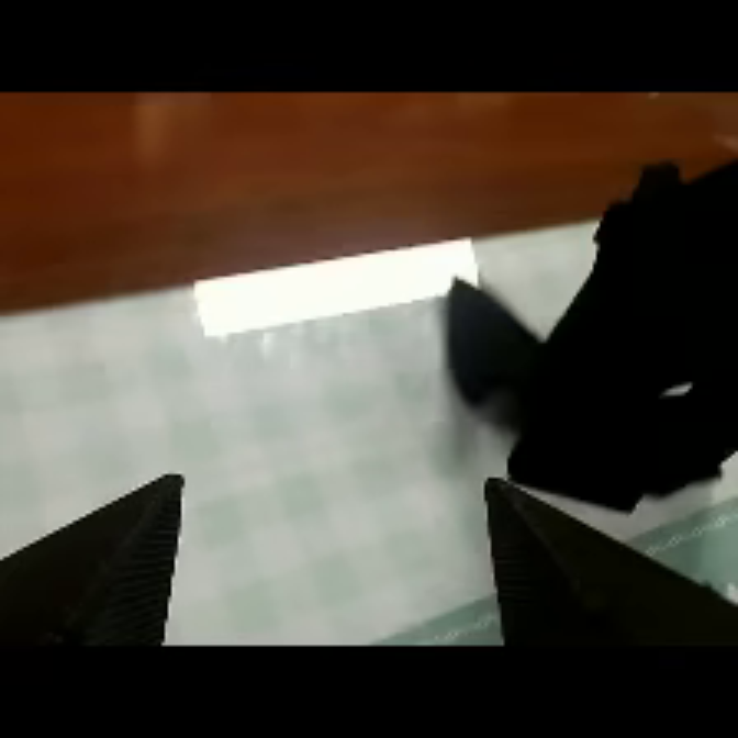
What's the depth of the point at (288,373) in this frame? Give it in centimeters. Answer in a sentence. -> Measured from the camera, the point at (288,373) is 76.6 centimeters away.
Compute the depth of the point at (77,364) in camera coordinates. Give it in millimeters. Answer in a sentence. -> Measured from the camera, the point at (77,364) is 708 millimeters away.
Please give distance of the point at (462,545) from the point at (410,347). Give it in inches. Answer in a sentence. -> The distance separating the point at (462,545) and the point at (410,347) is roughly 8.4 inches.
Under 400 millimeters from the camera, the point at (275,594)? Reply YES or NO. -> NO
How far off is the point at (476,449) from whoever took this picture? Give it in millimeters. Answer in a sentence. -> From the lens, the point at (476,449) is about 782 millimeters away.
